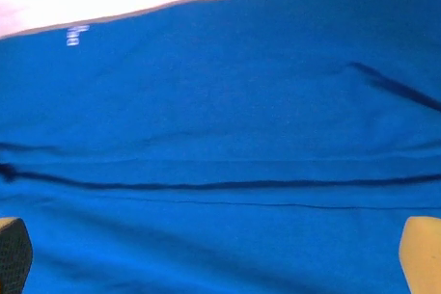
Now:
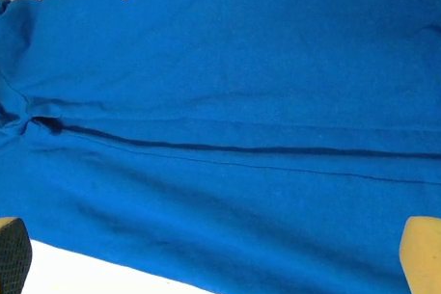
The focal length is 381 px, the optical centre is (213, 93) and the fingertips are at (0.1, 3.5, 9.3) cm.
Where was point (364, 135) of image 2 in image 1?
[304, 167]
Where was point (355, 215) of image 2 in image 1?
[300, 243]
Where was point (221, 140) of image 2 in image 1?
[173, 178]
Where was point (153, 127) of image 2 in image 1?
[107, 170]
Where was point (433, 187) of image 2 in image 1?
[365, 211]
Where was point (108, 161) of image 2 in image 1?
[64, 206]
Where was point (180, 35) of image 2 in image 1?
[128, 78]
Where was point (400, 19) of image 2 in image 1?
[326, 58]
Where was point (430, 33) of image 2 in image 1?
[353, 70]
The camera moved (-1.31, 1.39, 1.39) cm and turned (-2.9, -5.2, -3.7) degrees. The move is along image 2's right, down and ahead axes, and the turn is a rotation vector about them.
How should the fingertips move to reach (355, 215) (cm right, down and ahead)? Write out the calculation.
Match in image 1: (300, 243)
Lens distortion: small
With the camera's turn undone = (300, 243) rotated by (2.9, 5.2, 3.7) degrees = (326, 231)
Disparity in x = 326 - 355 = -29 px
Pixels from centre = 326 - 213 = 113 px
Depth = (focal length × move right - pixels from centre × move ahead) / disparity = (381 × (-1.31) - 113 × 1.39) / (-29) = (-499.11 - 157.07) / (-29) = -656.18 / (-29) = 22.6 cm
Right of the camera = (x - centre x) × depth / focal length = (355 - 213) × 22.6 / 381 = 8.4 cm
Down from the camera = (y - centre y) × depth / focal length = (215 - 93) × 22.6 / 381 = 7.2 cm
Offset = (right, down, depth) - fingertips = (8.4, 7.2, 22.6) - (0.1, 3.5, 9.3) = (8.3, 3.7, 13.3) cm
Between the fingers? no
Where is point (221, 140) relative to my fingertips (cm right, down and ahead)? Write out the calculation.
Match in image 1: (173, 178)
Lens distortion: small
With the camera's turn undone = (173, 178) rotated by (2.9, 5.2, 3.7) degrees = (203, 156)
Disparity in x = 203 - 221 = -18 px
Pixels from centre = 203 - 213 = -10 px
Depth = (focal length × move right - pixels from centre × move ahead) / disparity = (381 × (-1.31) - (-10) × 1.39) / (-18) = (-499.11 - (-13.9)) / (-18) = -485.21 / (-18) = 27.0 cm
Right of the camera = (x - centre x) × depth / focal length = (221 - 213) × 27.0 / 381 = 0.6 cm
Down from the camera = (y - centre y) × depth / focal length = (140 - 93) × 27.0 / 381 = 3.3 cm
Offset = (right, down, depth) - fingertips = (0.6, 3.3, 27.0) - (0.1, 3.5, 9.3) = (0.5, -0.2, 17.7) cm
Between the fingers? no
